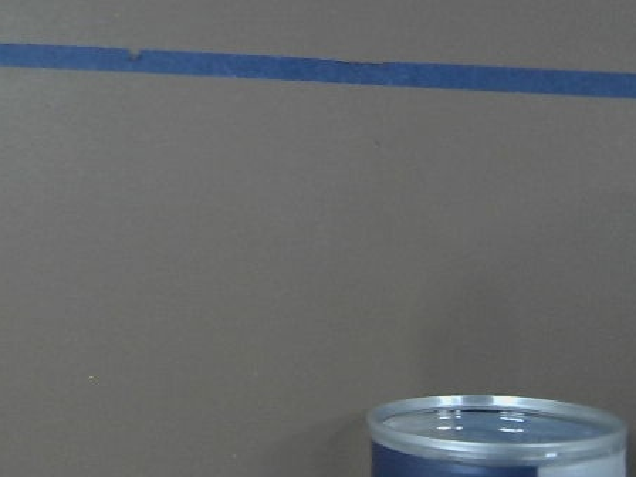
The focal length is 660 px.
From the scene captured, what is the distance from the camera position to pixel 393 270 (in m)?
0.26

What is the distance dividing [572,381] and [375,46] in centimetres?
14.9

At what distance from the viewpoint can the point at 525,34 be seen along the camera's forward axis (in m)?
0.26

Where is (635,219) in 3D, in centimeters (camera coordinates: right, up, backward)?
(12.1, 0.7, -25.4)

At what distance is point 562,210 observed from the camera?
0.26m

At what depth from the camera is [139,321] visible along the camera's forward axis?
25.8 centimetres

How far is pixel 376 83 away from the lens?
26.1 cm

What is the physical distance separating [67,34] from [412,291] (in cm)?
17.6

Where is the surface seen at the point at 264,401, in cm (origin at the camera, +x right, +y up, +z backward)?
(-2.0, -6.2, -25.4)

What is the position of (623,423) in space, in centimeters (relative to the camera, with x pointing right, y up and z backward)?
(10.6, -6.4, -23.5)

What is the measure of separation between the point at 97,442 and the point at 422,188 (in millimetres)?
159

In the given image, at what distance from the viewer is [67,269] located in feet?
0.85

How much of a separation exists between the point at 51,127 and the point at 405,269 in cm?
15.4

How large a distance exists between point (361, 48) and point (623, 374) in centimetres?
16.0

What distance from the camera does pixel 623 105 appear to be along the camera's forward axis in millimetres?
257

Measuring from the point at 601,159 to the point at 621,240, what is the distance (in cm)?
3.2

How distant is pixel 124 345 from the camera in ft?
0.84

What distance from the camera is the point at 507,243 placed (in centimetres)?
25.5
